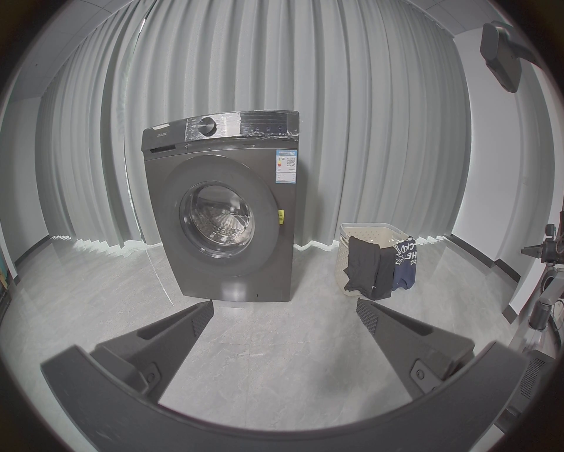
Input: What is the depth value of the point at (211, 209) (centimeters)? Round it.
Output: 57 cm.
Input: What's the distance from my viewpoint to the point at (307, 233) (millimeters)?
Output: 1219 mm.
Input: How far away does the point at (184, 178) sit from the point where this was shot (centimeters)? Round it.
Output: 45 cm.
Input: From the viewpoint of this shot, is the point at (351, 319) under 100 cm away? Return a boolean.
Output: True
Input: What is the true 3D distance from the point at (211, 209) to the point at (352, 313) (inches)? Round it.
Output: 32 in.
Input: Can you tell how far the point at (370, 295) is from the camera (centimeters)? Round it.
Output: 65 cm.
